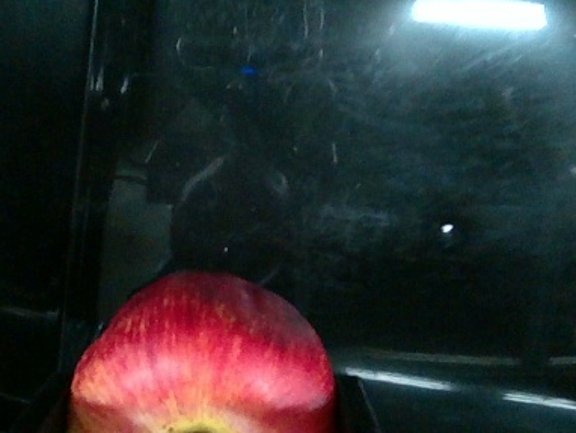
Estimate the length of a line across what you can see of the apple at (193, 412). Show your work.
Physical size ≈ 6.1 cm
Edges: (70, 412), (333, 412)
Apparent size = 333 - 70 = 263 px
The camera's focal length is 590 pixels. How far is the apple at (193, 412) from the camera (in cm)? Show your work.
Distance = focal length × physical size / apparent size = 590 × 6.1 / 263 = 13.7 cm
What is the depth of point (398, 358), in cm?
24.5
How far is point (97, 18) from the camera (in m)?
0.214
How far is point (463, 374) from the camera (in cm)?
24.6
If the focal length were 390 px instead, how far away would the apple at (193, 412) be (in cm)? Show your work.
Distance = focal length × physical size / apparent size = 390 × 6.1 / 263 = 9.0 cm
